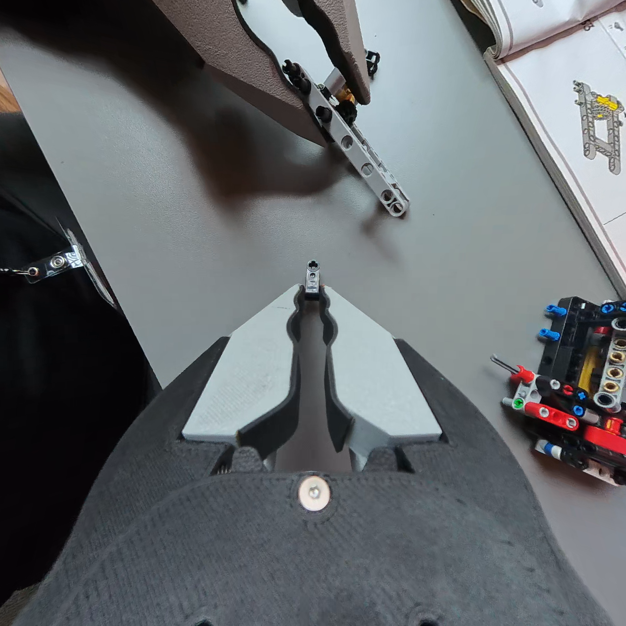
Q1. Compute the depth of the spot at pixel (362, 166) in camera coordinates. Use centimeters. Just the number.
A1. 13.1

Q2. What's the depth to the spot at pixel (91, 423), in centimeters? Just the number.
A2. 20.9

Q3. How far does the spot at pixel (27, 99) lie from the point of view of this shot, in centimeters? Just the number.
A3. 15.6

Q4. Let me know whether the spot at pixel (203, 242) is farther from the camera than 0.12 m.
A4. yep

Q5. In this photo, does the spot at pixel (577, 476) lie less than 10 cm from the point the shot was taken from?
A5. nope

